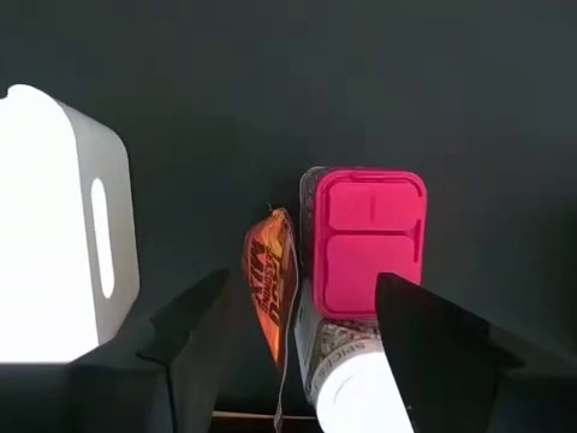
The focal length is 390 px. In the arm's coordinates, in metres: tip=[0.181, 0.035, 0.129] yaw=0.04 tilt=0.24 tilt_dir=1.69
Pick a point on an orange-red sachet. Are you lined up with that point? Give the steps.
Orange-red sachet: pixel (269, 277)
Where the gripper would land: (296, 241)
Error right in the image ≈ -0.013 m
Error up in the image ≈ -0.016 m
Image right, in the arm's axes = (cos(yaw), sin(yaw)) = (cos(0.04), sin(0.04)) = (0.999, 0.040)
Image up, in the arm's axes = (-sin(yaw), cos(yaw)) = (-0.040, 0.999)
Move = error right * image right + error up * image up = -0.013 * (0.999, 0.040) + (-0.016) * (-0.040, 0.999) = (-0.012, -0.017) m
Goal = tip + move = (0.181, 0.035) + (-0.012, -0.017) = (0.169, 0.018) m
Length of the move = sqrt((-0.012)^2 + (-0.017)^2) = 0.021 m
Lined up (within 0.02 m)? 0.021 >= 0.02, so no
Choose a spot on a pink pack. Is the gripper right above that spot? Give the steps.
Pink pack: pixel (372, 242)
Where the gripper would land: (296, 241)
Error right in the image ≈ 0.031 m
Error up in the image ≈ 0.001 m
Image right, in the arm's axes = (cos(yaw), sin(yaw)) = (cos(0.04), sin(0.04)) = (0.999, 0.040)
Image up, in the arm's axes = (-sin(yaw), cos(yaw)) = (-0.040, 0.999)
Move = error right * image right + error up * image up = 0.031 * (0.999, 0.040) + 0.001 * (-0.040, 0.999) = (0.031, 0.002) m
Goal = tip + move = (0.181, 0.035) + (0.031, 0.002) = (0.212, 0.037) m
Length of the move = sqrt(0.031^2 + 0.002^2) = 0.031 m
Lined up (within 0.02 m)? 0.031 >= 0.02, so no
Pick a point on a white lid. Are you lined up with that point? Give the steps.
White lid: pixel (366, 391)
Where the gripper would land: (296, 241)
Error right in the image ≈ 0.026 m
Error up in the image ≈ -0.053 m
Image right, in the arm's axes = (cos(yaw), sin(yaw)) = (cos(0.04), sin(0.04)) = (0.999, 0.040)
Image up, in the arm's axes = (-sin(yaw), cos(yaw)) = (-0.040, 0.999)
Move = error right * image right + error up * image up = 0.026 * (0.999, 0.040) + (-0.053) * (-0.040, 0.999) = (0.028, -0.052) m
Goal = tip + move = (0.181, 0.035) + (0.028, -0.052) = (0.209, -0.017) m
Length of the move = sqrt(0.028^2 + (-0.052)^2) = 0.059 m
Lined up (within 0.02 m)? 0.059 >= 0.02, so no
